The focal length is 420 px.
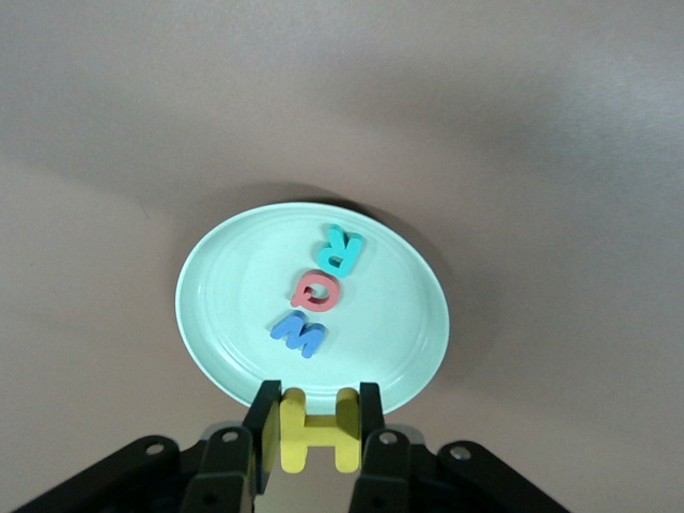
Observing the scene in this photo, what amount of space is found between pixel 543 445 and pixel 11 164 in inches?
19.08

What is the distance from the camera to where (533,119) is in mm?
246

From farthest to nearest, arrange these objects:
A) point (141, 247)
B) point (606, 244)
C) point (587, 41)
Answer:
point (141, 247), point (606, 244), point (587, 41)

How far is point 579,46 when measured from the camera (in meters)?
0.23

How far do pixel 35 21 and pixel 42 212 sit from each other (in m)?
0.13

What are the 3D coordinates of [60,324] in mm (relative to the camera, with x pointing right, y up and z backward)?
(-244, -54, -352)

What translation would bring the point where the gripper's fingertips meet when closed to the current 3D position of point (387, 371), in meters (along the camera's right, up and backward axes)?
(0.045, -0.028, -0.174)

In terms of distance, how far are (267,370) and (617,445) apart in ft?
1.05

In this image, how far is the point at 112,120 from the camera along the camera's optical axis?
0.27 m

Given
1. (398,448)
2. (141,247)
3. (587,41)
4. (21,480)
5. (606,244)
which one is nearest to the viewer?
(398,448)

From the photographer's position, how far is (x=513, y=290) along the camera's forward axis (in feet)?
0.99

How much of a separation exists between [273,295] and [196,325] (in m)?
0.06

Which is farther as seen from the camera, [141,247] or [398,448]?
[141,247]

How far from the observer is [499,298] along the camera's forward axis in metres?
0.31

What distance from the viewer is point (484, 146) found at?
0.839ft

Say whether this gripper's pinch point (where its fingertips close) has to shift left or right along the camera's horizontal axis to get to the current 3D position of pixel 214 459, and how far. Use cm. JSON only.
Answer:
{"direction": "left", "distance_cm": 2.3}

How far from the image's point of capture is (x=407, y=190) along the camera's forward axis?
27.3 centimetres

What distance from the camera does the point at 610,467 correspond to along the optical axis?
384mm

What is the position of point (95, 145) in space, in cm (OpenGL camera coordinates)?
(-16.7, 7.7, -27.4)

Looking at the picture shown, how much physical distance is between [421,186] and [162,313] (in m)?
0.23

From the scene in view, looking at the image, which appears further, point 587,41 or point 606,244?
point 606,244

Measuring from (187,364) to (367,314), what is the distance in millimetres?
170

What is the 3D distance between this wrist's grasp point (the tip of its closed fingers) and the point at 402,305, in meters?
0.16

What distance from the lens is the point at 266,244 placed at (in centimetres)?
29.7

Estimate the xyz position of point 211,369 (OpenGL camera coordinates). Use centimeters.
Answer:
(-10.8, -8.7, -33.1)

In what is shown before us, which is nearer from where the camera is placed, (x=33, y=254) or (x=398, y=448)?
(x=398, y=448)

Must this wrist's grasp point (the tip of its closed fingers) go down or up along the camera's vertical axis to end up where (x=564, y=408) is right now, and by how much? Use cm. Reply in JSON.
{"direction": "down", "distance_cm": 6.5}
